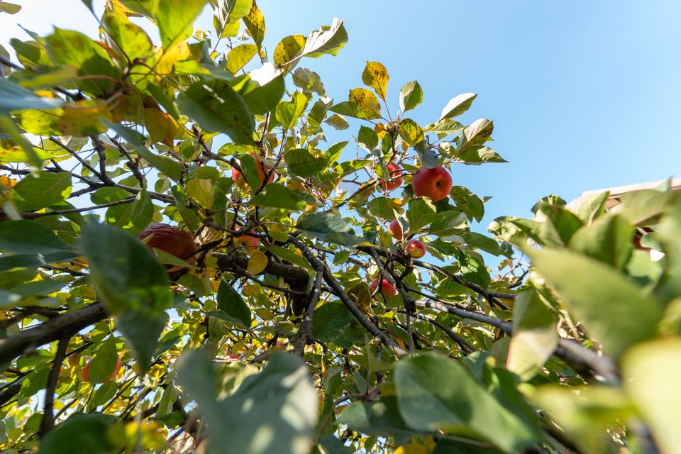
### What is the longest measurement of the green leaf near (128, 285)? [cm] Format: JSON
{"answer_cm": 8.5}

### Planning a pinch grasp: is the ripe red apple near (170, 241) narrower than the 4.5 cm finger gap? Format: JSON
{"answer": false}

### Which of the yellow leaf near (82, 120) and the ripe red apple near (170, 241) is the camera farther from? Format: JSON
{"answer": "ripe red apple"}

